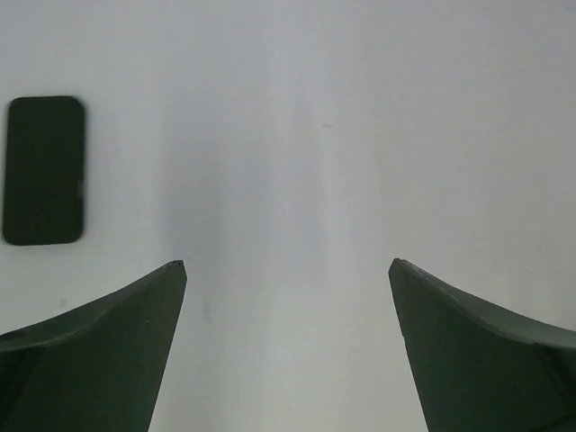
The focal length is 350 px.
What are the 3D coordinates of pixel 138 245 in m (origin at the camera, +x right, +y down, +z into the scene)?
(-0.152, 0.026, 0.348)

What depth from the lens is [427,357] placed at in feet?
0.348

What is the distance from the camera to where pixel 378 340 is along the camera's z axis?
1.153 feet

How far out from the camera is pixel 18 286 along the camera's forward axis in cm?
33.5

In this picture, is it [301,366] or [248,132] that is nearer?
[301,366]

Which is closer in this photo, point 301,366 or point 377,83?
point 301,366

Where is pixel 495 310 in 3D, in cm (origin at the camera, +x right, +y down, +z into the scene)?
(5.2, 2.3, 8.8)

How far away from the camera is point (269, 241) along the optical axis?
1.173ft

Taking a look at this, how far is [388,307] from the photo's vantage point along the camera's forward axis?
0.357m

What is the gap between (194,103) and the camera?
0.372m

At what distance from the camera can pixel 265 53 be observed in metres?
0.384

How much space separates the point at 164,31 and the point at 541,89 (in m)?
0.430

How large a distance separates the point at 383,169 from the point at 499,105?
157 mm

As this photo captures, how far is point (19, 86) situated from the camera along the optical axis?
1.185 ft

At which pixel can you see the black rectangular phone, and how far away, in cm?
(42, 171), 34.4 cm

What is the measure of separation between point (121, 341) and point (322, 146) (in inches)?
12.30

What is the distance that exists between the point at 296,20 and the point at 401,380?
400mm

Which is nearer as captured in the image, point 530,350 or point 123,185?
point 530,350
